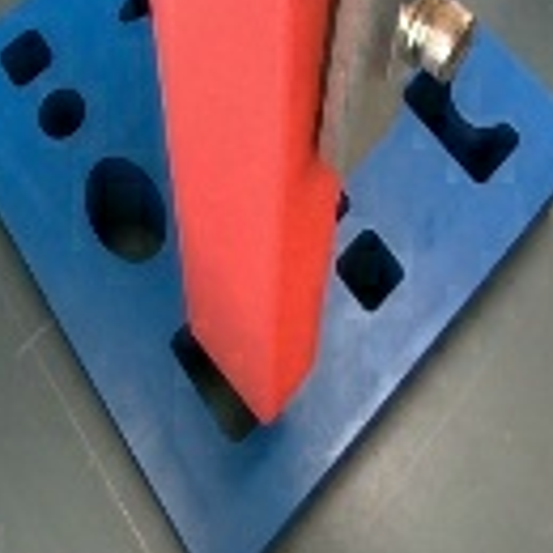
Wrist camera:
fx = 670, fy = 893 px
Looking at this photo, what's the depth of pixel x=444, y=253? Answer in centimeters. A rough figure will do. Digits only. 30
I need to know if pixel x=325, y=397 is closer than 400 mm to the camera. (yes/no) Yes
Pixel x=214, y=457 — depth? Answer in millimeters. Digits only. 262
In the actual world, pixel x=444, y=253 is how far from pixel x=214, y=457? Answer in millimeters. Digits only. 119
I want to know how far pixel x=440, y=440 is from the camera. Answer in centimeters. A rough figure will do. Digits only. 32
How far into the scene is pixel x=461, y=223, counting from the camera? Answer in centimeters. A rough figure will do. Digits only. 30
